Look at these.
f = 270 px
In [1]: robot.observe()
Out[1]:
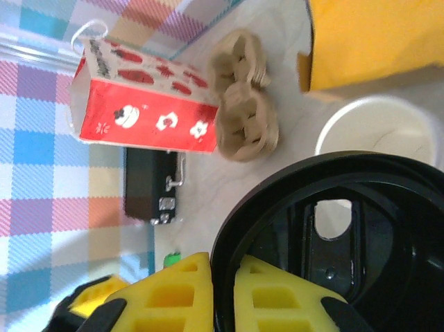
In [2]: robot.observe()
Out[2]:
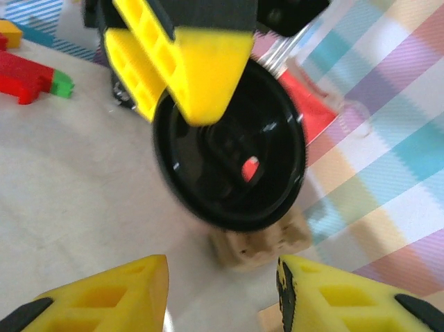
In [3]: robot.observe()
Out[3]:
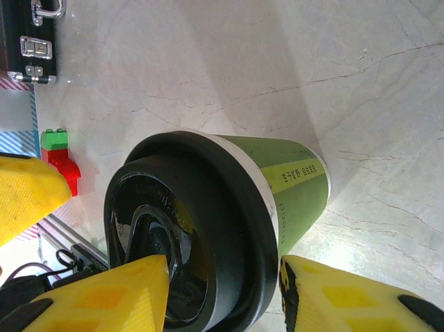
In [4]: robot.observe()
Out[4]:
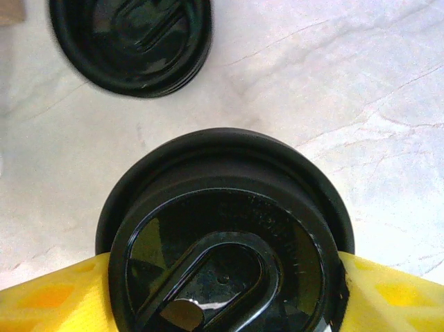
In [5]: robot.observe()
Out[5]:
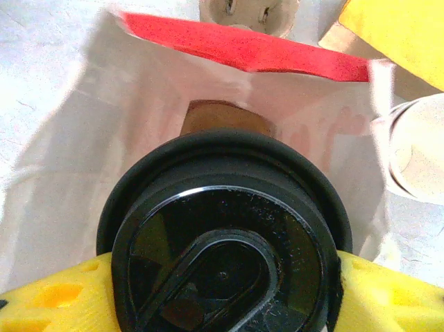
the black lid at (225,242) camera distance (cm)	8
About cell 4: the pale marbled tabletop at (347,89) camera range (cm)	20
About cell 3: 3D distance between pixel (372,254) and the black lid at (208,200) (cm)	14
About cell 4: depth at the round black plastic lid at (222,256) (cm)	8
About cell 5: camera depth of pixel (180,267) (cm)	8
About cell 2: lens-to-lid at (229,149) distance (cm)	15
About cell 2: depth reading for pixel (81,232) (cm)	35
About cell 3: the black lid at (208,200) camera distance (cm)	9
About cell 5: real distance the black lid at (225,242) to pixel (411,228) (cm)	38
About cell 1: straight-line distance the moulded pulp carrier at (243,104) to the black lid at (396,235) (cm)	36
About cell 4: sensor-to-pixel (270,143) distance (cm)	9
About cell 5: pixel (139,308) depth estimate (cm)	8
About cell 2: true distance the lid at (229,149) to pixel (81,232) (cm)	29
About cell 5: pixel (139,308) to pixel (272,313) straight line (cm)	4
